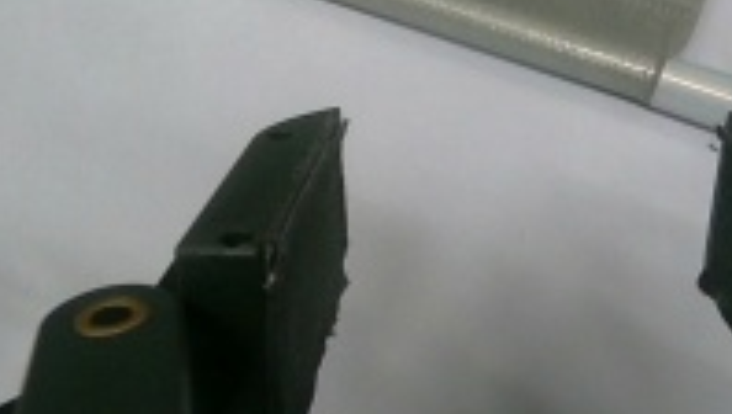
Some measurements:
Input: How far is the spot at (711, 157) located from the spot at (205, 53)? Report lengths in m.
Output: 0.109
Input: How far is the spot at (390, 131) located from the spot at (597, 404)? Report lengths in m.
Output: 0.066
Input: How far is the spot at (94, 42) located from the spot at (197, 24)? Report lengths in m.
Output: 0.022
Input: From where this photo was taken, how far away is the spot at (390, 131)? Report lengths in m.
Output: 0.163
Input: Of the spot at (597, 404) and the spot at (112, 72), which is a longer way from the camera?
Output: spot at (112, 72)
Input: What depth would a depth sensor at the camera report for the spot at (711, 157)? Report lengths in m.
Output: 0.155
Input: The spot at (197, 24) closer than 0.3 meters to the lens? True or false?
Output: true
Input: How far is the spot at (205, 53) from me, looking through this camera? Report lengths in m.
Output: 0.176
